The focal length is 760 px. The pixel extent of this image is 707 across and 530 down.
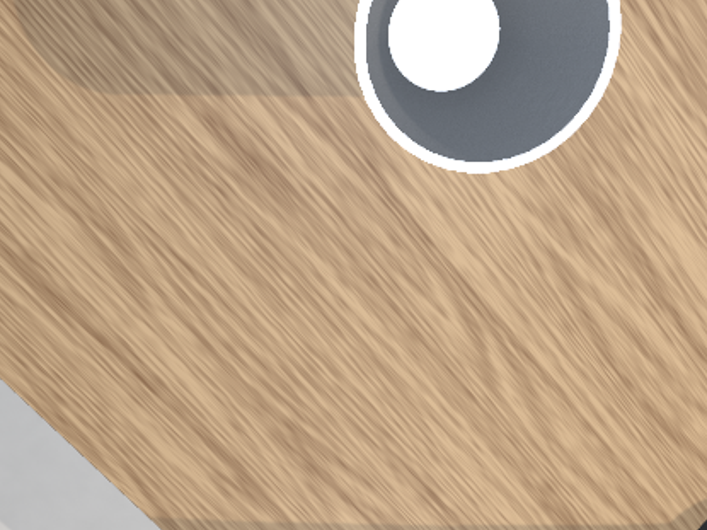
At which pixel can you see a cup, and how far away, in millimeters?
(488, 33), 312 millimeters

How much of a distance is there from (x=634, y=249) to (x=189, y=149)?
0.661 feet

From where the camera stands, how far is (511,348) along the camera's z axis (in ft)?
1.175

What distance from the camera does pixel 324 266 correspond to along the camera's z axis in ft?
1.135

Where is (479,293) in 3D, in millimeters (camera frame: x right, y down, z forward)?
(58, 13, 350)

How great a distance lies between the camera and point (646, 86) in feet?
1.056

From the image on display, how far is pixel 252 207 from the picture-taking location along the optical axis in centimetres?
33.7

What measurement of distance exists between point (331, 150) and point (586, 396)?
16.9cm

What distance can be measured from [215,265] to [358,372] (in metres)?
0.085

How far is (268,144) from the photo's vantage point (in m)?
0.329

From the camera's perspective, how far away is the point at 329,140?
1.078 feet

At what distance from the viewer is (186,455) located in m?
0.376

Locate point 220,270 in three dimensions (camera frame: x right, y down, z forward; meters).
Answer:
(-0.061, 0.002, 0.346)

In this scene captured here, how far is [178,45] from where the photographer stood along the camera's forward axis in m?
0.317
